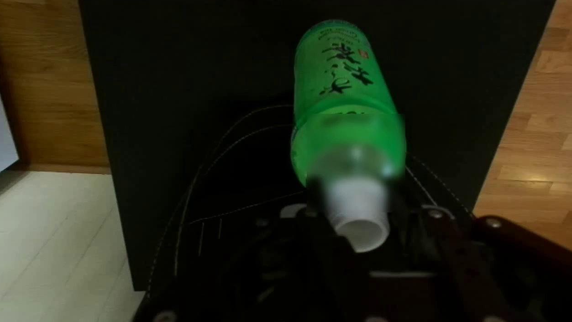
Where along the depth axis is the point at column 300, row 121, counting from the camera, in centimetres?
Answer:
Approximately 18.4 centimetres
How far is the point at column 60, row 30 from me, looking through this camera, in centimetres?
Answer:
Approximately 79.2 centimetres
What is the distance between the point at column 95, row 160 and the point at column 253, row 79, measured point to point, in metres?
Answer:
Approximately 0.705 metres
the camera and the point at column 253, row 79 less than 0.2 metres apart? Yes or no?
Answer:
No
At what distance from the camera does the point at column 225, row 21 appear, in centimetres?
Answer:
Approximately 40.1 centimetres
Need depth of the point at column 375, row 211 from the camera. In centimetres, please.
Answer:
Approximately 14.0 centimetres
